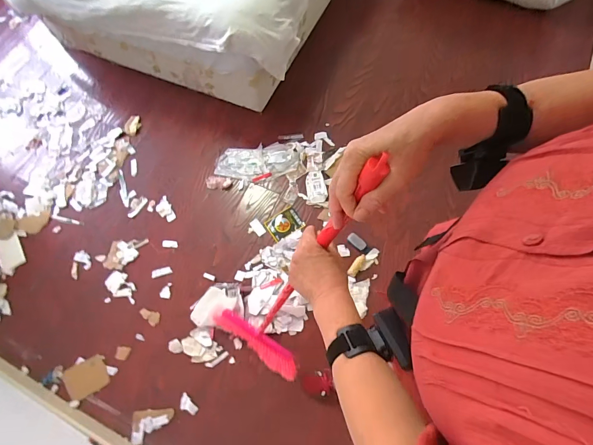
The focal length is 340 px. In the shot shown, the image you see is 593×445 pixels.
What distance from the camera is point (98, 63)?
5.407ft

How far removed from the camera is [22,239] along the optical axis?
4.245 ft

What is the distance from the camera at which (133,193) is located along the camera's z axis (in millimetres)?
1379

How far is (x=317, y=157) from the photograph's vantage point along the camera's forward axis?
1403 mm

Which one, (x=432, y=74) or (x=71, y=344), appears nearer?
(x=71, y=344)

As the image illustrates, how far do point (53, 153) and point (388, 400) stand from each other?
167.6 centimetres

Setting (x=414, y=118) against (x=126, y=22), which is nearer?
(x=414, y=118)

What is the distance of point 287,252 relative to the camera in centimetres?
125.9

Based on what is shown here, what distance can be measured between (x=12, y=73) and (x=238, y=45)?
131.0cm

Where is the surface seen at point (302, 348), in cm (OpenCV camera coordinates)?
(1.7, 42.4, 114.2)

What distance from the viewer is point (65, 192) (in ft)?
4.502

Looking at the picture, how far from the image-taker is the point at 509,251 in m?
0.255

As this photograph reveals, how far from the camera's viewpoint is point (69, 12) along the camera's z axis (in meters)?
1.295

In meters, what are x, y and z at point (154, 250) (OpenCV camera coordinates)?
(-0.551, 0.107, 1.286)

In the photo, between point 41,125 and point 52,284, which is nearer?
point 52,284

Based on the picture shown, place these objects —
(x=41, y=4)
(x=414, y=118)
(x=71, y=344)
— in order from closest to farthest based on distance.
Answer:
(x=414, y=118) → (x=71, y=344) → (x=41, y=4)

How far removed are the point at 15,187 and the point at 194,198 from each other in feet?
2.556

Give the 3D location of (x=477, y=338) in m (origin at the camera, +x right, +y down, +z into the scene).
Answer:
(0.124, 0.080, 0.238)

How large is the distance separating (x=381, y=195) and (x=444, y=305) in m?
0.118

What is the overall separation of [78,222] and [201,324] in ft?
2.190

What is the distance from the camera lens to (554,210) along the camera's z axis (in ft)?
0.810

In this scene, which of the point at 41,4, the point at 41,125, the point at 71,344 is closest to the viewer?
the point at 71,344

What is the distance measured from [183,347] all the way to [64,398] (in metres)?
0.403
